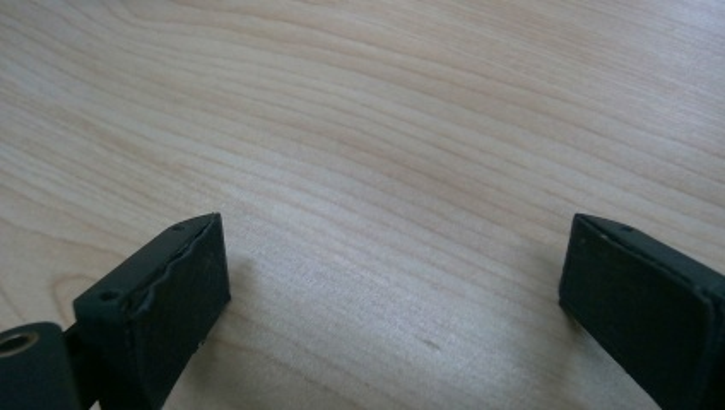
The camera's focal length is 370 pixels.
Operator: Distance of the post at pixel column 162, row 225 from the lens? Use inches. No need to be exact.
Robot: Not in view
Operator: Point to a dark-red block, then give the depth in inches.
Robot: Not in the image
Operator: At which pixel can you see the bare wooden table, and how far away, in inches?
Robot: column 385, row 128, 5 inches
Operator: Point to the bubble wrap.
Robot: Not in the image
